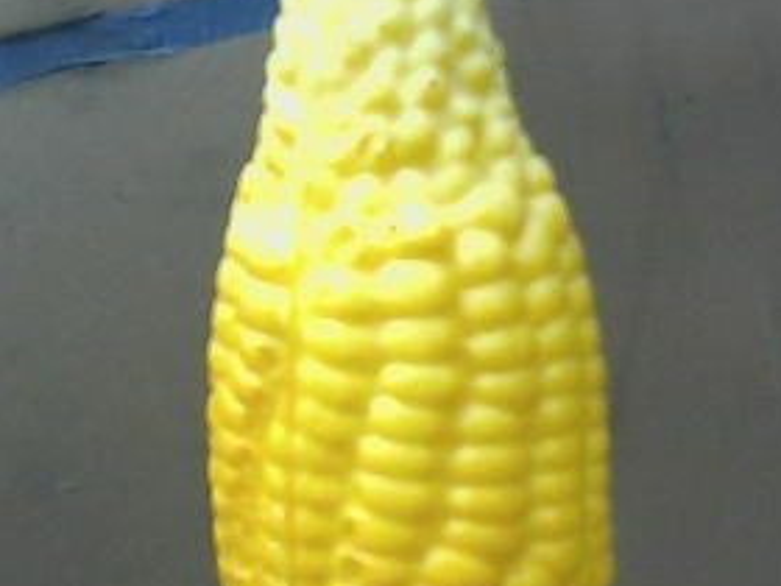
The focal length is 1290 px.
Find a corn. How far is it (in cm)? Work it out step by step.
Location: (408, 445)
Opposite edges: (210, 420), (603, 404)
Apparent size = sqrt((603 - 210)^2 + (420 - 404)^2) = 393 px
Actual size ≈ 4.2 cm
Distance from the camera = focal length * actual size / apparent size = 1290 * 4.2 / 393 = 13.8 cm
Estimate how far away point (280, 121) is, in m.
0.132
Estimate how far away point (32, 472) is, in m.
0.276
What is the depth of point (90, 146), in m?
0.259
